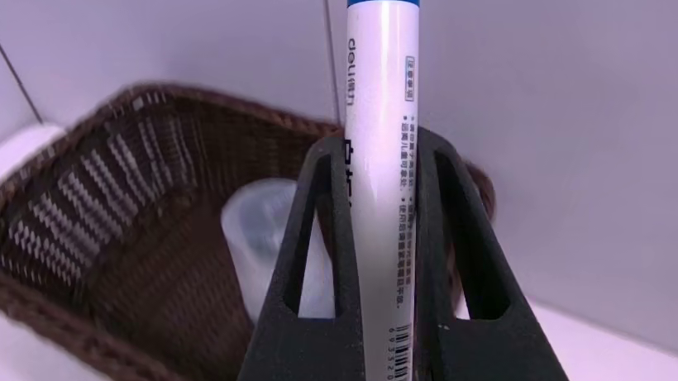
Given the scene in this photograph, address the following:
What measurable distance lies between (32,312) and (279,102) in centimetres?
21.0

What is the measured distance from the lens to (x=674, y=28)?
0.230 meters

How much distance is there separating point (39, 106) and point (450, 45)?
504 mm

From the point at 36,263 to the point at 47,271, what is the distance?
0.010 metres

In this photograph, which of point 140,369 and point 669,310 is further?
point 669,310

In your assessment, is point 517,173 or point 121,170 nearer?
point 517,173

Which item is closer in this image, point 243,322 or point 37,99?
point 243,322

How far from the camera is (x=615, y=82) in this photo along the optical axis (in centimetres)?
25.7

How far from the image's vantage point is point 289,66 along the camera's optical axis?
1.213 ft

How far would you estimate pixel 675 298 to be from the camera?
32.3cm

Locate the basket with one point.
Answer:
[42, 286]

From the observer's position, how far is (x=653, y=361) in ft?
1.153

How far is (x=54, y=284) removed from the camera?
0.398 m

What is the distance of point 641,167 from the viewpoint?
279 millimetres

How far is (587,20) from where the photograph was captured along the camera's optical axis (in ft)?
0.807

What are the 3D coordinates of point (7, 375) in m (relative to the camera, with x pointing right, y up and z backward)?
(-0.234, -0.131, -0.376)

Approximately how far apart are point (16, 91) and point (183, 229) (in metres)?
0.289

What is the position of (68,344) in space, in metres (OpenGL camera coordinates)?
(-0.147, -0.083, -0.289)

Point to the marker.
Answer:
[383, 120]
